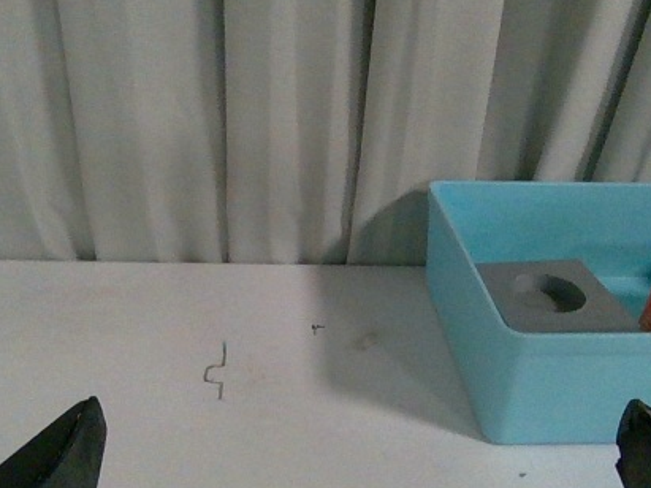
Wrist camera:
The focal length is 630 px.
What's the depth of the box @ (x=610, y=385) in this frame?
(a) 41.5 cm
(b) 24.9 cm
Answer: (a) 41.5 cm
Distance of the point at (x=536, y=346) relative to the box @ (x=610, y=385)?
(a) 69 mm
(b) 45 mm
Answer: (a) 69 mm
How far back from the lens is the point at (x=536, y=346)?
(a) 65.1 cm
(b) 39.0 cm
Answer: (b) 39.0 cm
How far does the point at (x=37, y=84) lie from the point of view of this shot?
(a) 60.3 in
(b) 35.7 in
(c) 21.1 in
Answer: (c) 21.1 in
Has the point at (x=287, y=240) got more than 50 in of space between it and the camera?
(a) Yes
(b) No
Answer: (b) No
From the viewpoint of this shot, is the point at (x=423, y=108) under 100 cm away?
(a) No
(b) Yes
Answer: (b) Yes
